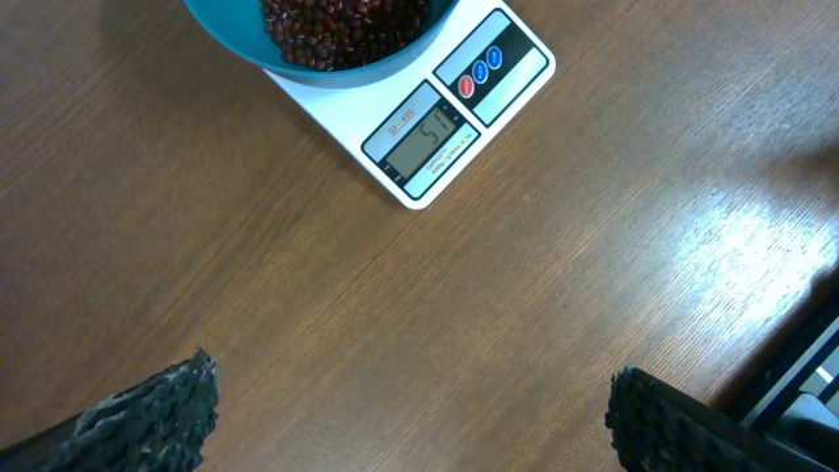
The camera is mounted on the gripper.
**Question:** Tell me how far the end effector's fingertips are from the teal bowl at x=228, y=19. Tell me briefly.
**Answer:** From the end effector fingertips to the teal bowl at x=228, y=19 it is 9.9 in.

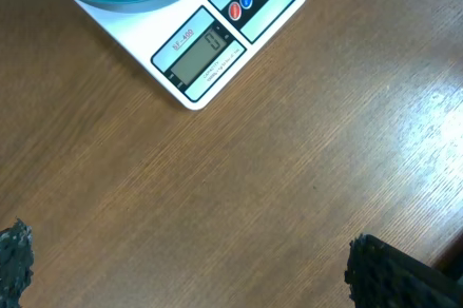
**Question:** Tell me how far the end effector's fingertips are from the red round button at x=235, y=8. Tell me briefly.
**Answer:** From the end effector fingertips to the red round button at x=235, y=8 it is 9.9 in.

